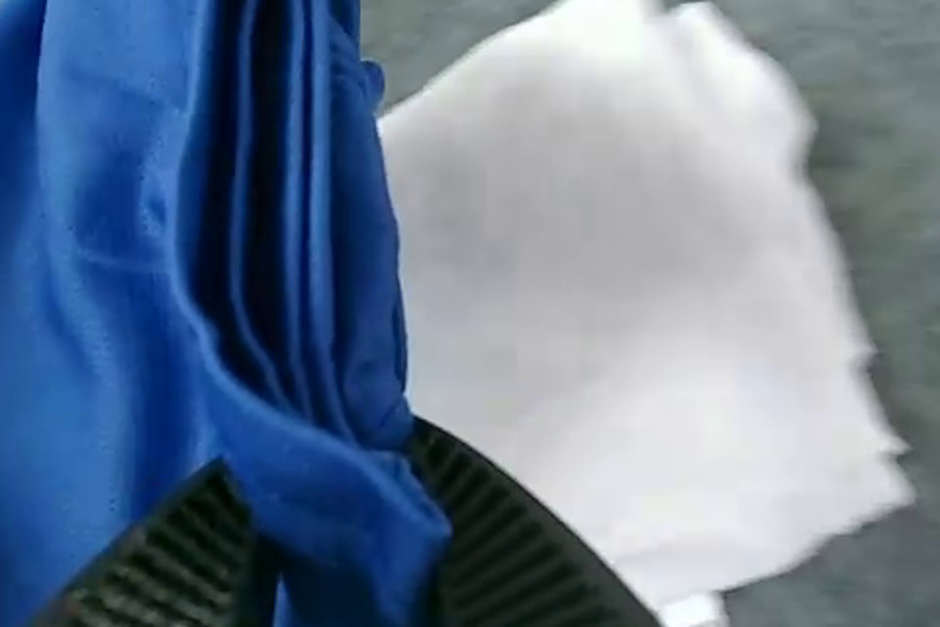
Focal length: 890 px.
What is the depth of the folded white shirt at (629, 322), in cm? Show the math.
Real size ≈ 14.8 cm
Edges: (540, 12), (706, 590)
Size in pixels = √((706 - 540)² + (590 - 12)²) = 601 px
Depth = focal length · real size / size in pixels = 890 · 14.8 / 601 = 21.9 cm
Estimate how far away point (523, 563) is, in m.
0.101
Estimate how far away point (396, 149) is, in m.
0.242
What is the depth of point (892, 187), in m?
0.235
